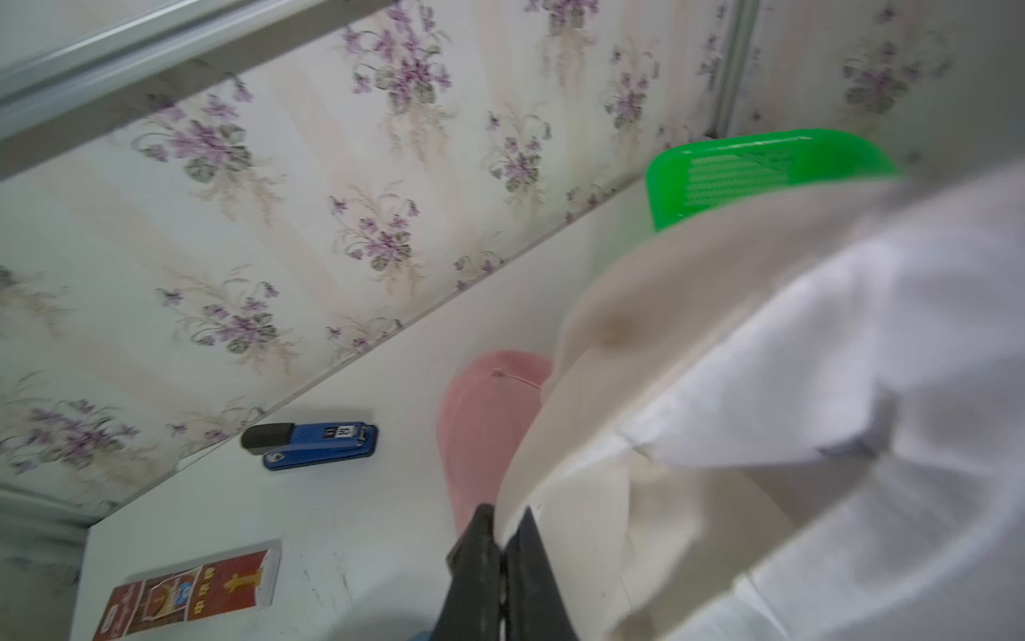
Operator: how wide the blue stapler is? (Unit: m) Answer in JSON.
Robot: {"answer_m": 0.053}
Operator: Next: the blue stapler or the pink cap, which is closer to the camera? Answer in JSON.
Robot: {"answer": "pink cap"}
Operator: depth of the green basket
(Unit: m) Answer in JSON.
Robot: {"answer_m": 0.533}
